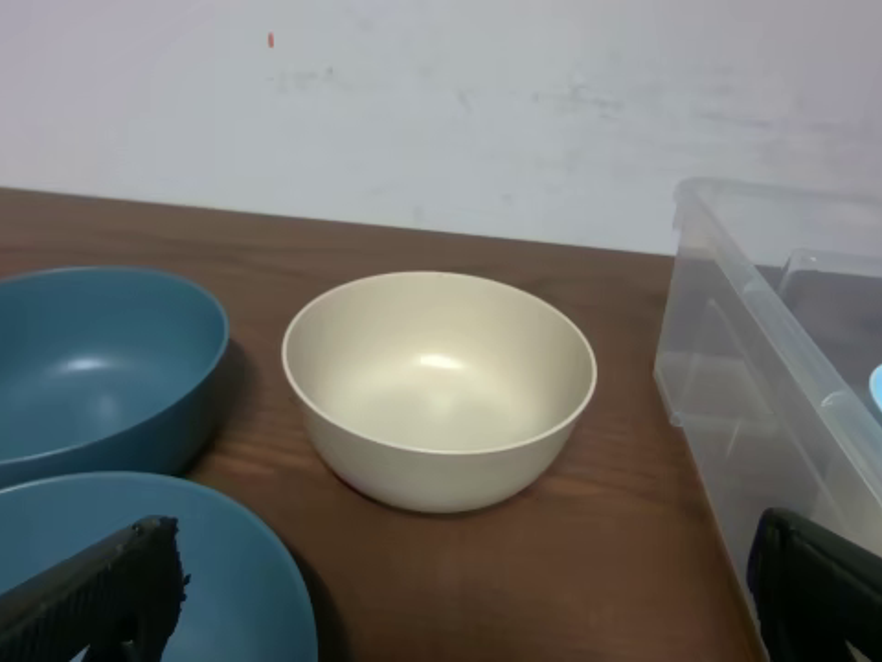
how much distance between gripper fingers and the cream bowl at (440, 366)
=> Roughly 29.5 cm.
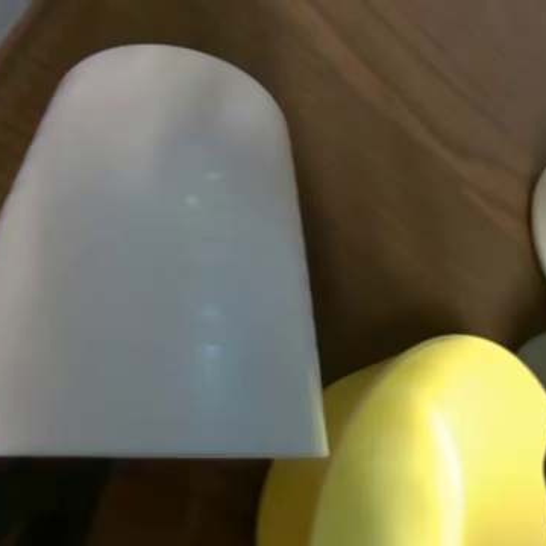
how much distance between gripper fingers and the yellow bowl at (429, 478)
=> Roughly 11.7 cm.
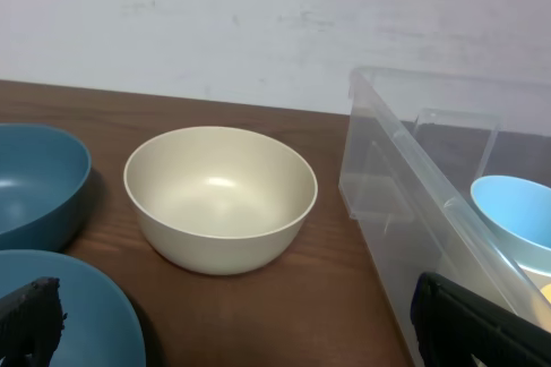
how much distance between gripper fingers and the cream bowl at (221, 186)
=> Roughly 30.4 cm.
